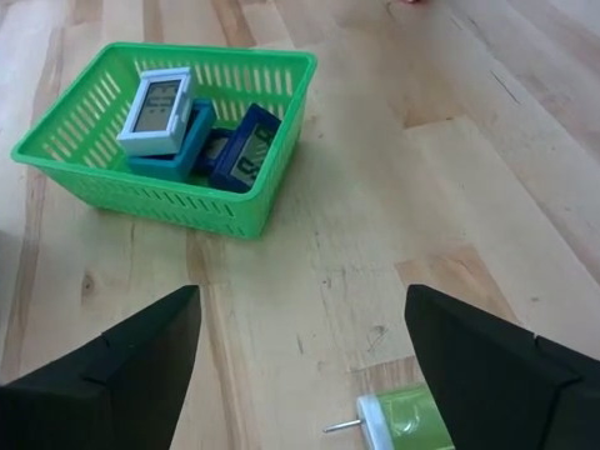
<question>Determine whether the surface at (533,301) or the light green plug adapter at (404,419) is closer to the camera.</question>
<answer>Closer: the light green plug adapter at (404,419)</answer>
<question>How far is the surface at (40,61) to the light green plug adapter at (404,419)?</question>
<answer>Somewhere around 43.1 cm.</answer>
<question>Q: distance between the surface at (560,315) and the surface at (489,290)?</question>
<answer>That's roughly 3.1 cm.</answer>
